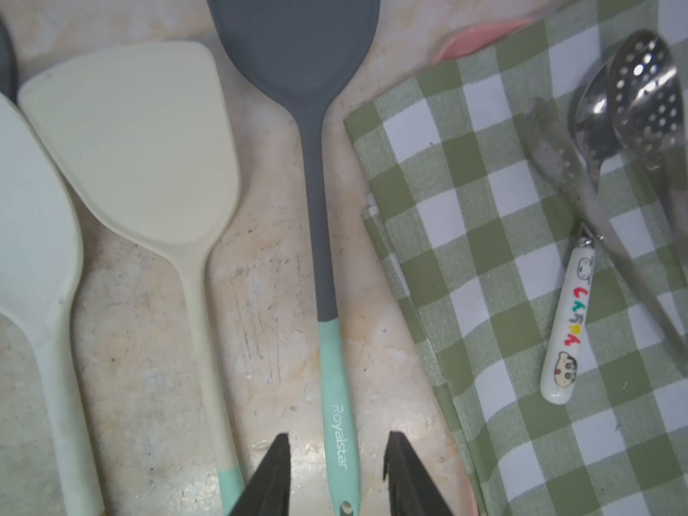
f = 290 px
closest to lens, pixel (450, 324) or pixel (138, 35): Pixel (450, 324)
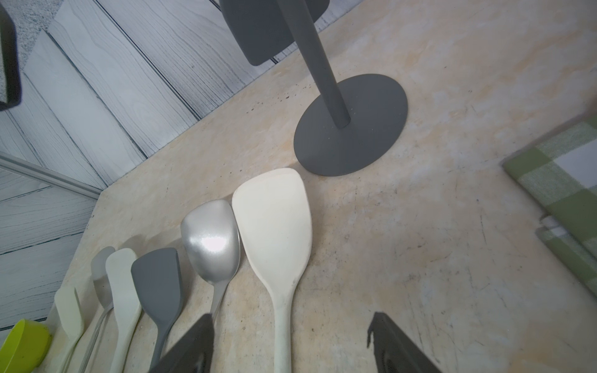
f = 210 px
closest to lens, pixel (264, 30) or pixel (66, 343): Pixel (264, 30)
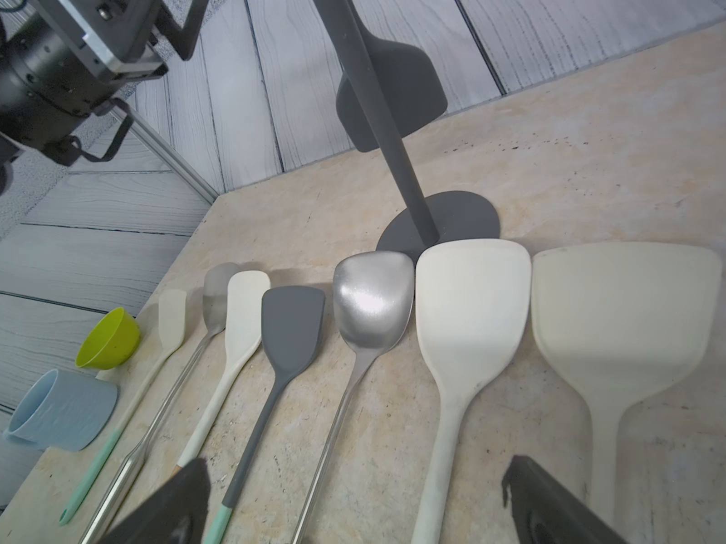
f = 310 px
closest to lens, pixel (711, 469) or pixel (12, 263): Pixel (711, 469)
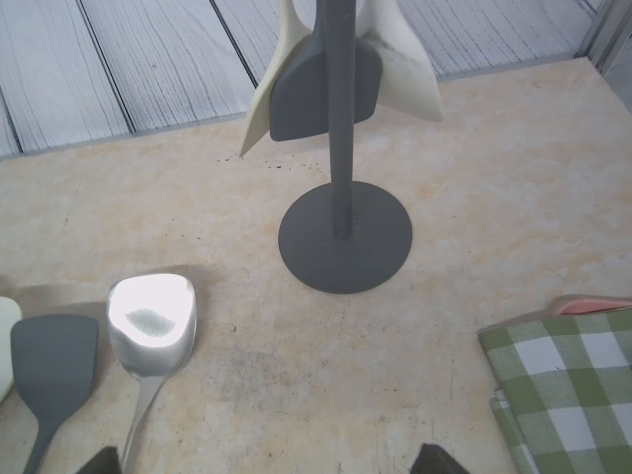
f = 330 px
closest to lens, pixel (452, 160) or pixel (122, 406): Pixel (122, 406)
